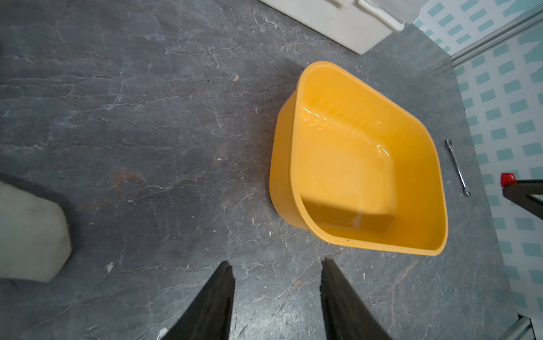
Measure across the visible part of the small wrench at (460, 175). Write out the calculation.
Real size ≈ 13.7 cm
Edge pixels: (447, 139), (468, 196)
Apparent size = √((468 − 447)² + (196 − 139)²) = 61 px
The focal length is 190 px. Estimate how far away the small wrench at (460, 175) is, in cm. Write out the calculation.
Depth = focal length × real size / apparent size = 190 × 13.7 / 61 = 42.7 cm
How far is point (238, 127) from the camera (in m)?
0.20
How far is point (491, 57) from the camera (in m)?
0.60
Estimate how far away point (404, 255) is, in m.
0.29
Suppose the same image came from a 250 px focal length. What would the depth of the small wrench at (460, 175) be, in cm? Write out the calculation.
Depth = focal length × real size / apparent size = 250 × 13.7 / 61 = 56.1 cm
